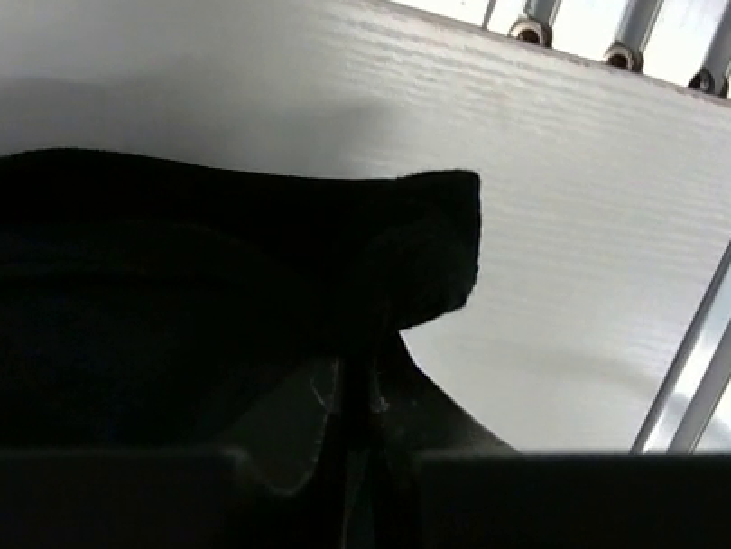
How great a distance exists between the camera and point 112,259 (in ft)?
0.57

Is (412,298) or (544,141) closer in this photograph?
(412,298)

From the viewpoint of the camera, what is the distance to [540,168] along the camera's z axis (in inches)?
7.69

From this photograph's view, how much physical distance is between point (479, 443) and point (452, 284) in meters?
0.07

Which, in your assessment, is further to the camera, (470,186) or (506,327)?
(506,327)

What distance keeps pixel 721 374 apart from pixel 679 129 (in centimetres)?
8.8

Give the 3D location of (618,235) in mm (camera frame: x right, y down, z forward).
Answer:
(75, -12, 207)

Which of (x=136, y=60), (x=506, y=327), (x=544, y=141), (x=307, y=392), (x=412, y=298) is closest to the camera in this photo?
(x=307, y=392)

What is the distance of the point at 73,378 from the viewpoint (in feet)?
0.58

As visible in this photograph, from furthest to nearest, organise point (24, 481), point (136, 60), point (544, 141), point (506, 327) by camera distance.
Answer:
point (506, 327) > point (544, 141) > point (136, 60) > point (24, 481)

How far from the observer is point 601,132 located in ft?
0.63

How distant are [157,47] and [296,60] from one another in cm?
3.4

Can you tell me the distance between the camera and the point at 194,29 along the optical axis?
168 millimetres

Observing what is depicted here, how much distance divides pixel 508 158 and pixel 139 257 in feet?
0.33

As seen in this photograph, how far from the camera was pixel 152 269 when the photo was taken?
0.17m

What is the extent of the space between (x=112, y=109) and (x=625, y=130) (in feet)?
0.45

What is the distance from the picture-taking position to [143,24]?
166 millimetres

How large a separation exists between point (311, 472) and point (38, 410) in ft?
0.42

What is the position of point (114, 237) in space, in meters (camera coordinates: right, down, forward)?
(-0.062, -0.009, 0.174)

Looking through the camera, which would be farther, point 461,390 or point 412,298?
point 461,390

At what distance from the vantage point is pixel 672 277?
0.709 feet

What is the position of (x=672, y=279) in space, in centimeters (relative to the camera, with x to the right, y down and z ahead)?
(9.4, 0.1, 21.6)

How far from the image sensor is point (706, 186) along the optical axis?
0.20 meters
